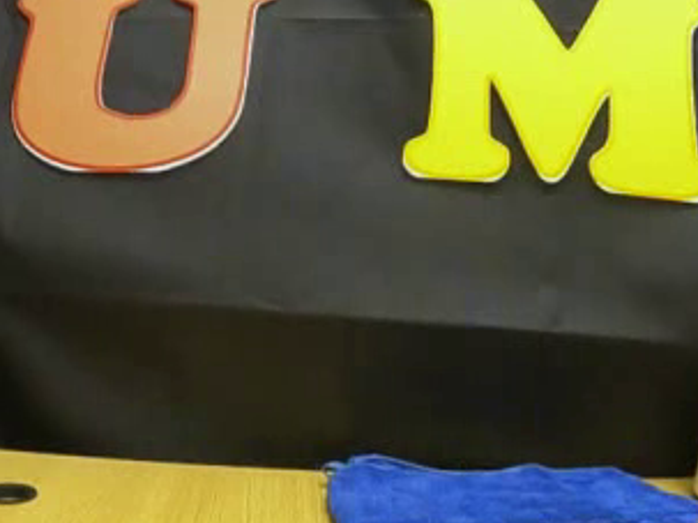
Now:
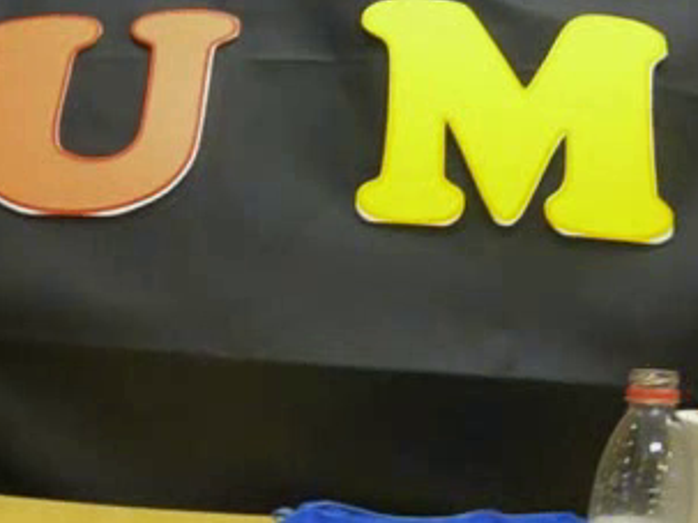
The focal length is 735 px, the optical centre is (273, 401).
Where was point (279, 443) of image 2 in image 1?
[329, 395]
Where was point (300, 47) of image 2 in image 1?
[343, 6]
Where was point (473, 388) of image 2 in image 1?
[520, 344]
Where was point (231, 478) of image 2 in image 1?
[282, 431]
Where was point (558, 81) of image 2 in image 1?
[600, 43]
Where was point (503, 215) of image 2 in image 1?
[548, 172]
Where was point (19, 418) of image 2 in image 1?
[66, 374]
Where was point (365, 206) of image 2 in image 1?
[411, 162]
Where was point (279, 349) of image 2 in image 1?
[329, 305]
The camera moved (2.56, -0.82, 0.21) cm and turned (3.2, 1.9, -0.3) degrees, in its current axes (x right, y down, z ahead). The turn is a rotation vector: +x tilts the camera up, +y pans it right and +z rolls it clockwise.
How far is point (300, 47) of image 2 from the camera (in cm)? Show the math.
In image 1: (343, 6)
Lens distortion: too large to triangulate
Depth ≈ 72.6 cm
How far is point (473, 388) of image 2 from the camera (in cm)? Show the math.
In image 1: (520, 344)
Lens distortion: too large to triangulate
Depth ≈ 71.9 cm
